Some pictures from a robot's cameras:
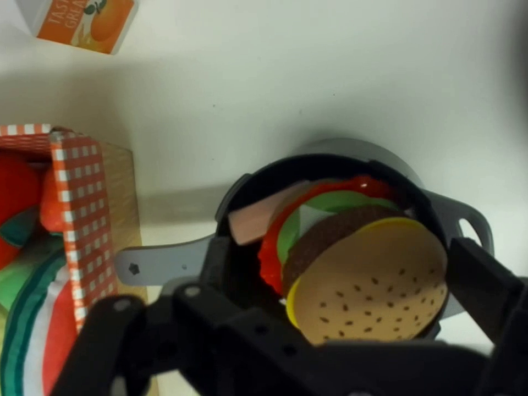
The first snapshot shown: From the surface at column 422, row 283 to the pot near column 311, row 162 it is 71 millimeters.
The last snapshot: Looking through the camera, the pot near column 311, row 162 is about 191 millimeters away.
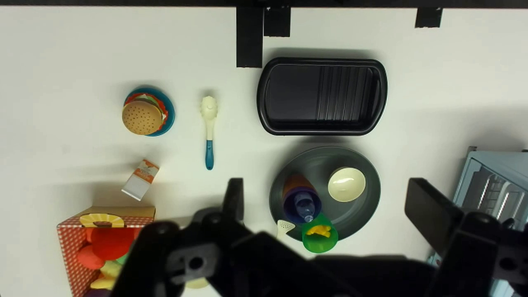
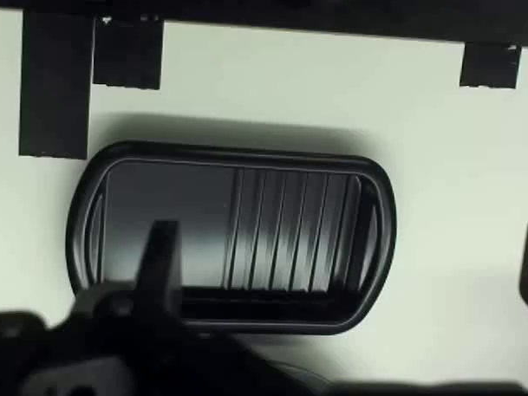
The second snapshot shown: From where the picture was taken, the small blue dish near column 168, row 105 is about 594 millimeters away.
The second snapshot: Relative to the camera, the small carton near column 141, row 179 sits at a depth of 580 millimeters.
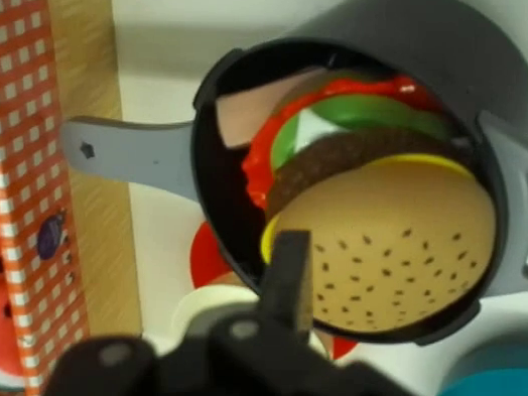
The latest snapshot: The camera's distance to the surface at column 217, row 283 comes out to 362 millimeters.
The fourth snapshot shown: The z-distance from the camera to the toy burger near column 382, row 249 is 208 millimeters.
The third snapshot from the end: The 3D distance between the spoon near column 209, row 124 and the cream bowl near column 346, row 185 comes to 320 millimeters.
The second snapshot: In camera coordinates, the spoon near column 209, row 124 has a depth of 616 millimeters.
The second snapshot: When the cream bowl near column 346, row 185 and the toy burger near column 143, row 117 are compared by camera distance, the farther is the cream bowl.
